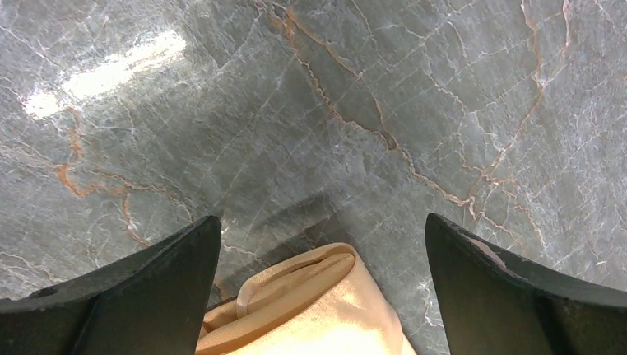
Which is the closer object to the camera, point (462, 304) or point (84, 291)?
point (84, 291)

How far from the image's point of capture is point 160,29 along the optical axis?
0.126m

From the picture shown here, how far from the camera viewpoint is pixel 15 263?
0.142m

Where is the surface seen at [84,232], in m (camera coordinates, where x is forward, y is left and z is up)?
(0.144, 0.091, -0.022)

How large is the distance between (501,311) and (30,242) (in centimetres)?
16.6

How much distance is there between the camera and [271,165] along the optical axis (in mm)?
151

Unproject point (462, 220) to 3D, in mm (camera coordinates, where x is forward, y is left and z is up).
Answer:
(184, -78, -22)

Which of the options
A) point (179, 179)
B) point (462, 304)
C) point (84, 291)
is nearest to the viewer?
point (84, 291)

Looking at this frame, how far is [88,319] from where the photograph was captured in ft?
0.223

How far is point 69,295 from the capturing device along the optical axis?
0.242 ft

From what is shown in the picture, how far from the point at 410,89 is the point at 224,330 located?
12.9 cm

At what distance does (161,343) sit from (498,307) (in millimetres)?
88

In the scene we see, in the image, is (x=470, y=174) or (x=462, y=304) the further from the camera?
(x=470, y=174)

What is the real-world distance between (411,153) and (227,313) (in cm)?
11.3

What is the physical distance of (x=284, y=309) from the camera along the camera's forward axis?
0.476 feet

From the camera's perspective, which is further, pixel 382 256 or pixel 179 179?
pixel 382 256

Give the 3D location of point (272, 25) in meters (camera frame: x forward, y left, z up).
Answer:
(0.133, 0.015, 0.057)

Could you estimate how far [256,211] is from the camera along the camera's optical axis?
15.7 cm

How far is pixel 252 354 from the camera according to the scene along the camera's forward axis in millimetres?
143

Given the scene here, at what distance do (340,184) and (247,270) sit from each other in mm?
59

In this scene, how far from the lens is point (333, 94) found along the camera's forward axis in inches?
5.78

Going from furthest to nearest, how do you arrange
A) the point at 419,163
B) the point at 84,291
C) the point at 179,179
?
the point at 419,163 → the point at 179,179 → the point at 84,291

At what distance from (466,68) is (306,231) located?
0.103m
